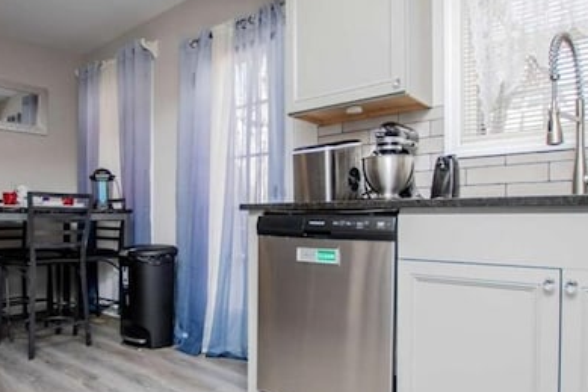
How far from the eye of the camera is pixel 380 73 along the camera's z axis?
2.00 m

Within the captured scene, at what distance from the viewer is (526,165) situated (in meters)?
1.93

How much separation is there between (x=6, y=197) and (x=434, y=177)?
289 centimetres

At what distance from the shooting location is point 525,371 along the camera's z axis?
1.35 m

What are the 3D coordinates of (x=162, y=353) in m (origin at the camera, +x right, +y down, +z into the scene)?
(-0.83, 0.99, 2.70)

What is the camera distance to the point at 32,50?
387cm

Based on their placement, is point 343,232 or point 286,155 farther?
point 286,155

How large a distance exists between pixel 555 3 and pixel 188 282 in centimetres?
239

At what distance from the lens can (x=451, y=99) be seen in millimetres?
2115

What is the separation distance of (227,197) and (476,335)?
69.8 inches

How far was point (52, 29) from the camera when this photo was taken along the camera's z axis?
11.9 ft

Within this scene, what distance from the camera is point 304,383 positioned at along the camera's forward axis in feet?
5.69

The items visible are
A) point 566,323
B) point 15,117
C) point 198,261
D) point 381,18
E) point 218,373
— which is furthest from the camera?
point 15,117

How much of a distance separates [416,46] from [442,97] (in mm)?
264

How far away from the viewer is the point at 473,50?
2099 mm

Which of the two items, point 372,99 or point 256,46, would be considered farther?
point 256,46

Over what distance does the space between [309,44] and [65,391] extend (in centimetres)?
201

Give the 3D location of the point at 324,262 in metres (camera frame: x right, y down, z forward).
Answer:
(0.10, 0.25, 1.70)

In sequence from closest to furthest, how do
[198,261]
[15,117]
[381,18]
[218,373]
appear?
[381,18]
[218,373]
[198,261]
[15,117]

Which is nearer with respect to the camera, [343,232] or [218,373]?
[343,232]

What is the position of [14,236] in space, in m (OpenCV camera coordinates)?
(-2.32, 0.34, 3.47)

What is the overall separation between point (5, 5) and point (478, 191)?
340 cm

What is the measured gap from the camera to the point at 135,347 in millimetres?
2787
